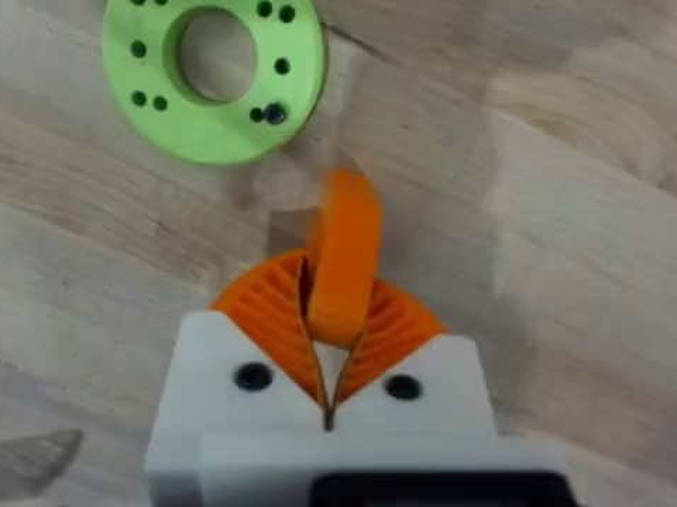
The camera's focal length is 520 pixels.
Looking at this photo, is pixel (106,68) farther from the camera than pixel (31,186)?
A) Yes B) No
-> B)
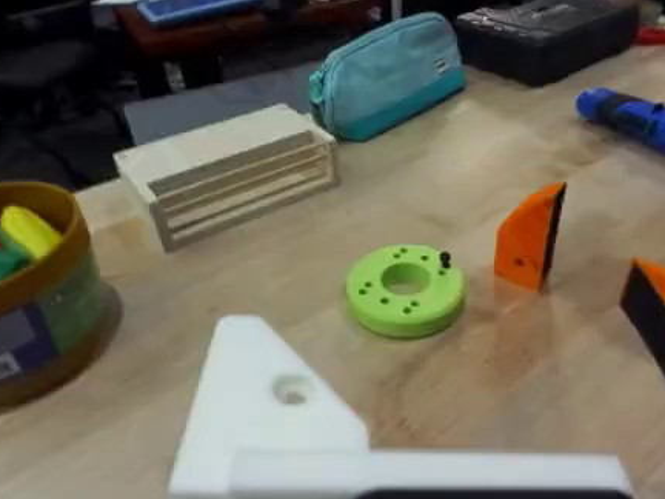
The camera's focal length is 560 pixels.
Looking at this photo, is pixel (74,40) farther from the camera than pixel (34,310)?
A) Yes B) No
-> A)
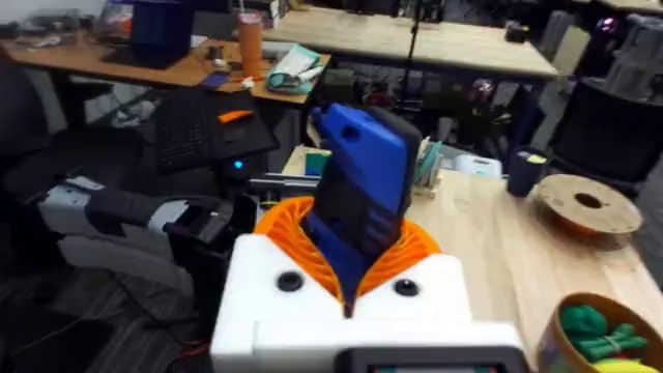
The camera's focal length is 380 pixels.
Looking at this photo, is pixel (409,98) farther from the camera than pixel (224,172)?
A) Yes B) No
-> A)
